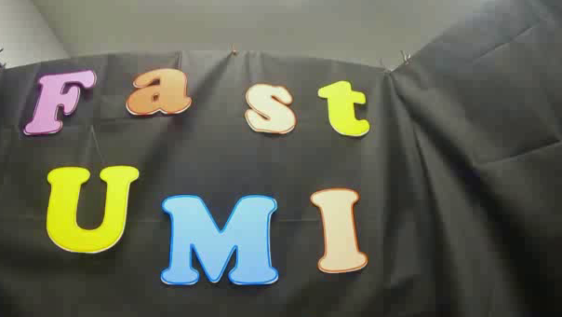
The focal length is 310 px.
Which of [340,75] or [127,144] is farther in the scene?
[340,75]

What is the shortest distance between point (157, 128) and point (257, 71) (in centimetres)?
47.2

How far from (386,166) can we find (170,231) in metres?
0.775

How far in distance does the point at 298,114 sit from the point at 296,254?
0.552 meters

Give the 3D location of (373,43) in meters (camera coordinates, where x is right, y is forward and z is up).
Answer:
(0.567, 1.590, 0.768)

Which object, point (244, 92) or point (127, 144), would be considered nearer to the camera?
point (127, 144)

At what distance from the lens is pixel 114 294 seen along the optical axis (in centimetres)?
65.2

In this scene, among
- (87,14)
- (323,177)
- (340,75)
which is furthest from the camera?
(87,14)

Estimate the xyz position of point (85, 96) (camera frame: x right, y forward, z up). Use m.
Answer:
(-0.692, 0.914, 0.291)

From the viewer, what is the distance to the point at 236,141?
0.958 metres

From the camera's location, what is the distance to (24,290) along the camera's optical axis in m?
0.567

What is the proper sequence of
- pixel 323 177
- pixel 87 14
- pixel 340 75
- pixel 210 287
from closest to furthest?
pixel 210 287 → pixel 323 177 → pixel 340 75 → pixel 87 14

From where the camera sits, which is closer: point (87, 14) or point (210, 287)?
point (210, 287)

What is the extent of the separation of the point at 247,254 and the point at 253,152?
362mm

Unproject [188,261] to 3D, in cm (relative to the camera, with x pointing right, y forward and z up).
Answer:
(-24.9, 74.8, -31.8)

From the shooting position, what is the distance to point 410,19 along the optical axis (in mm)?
1419

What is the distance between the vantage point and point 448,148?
3.255 ft

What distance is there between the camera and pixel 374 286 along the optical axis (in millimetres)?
826

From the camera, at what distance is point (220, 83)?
106.3cm

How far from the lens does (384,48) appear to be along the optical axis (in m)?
1.555

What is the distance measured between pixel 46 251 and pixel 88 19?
212.5cm

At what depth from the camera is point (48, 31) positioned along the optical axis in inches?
66.05

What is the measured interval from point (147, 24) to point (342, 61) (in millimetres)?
1593
